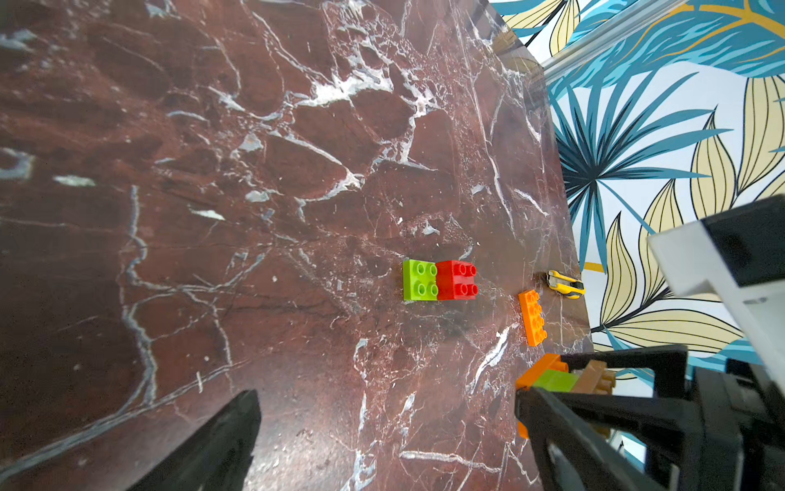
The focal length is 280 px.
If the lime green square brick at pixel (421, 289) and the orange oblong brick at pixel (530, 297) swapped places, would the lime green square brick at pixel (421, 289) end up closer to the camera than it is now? no
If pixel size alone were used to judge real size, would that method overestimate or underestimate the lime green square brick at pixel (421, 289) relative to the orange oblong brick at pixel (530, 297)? overestimate
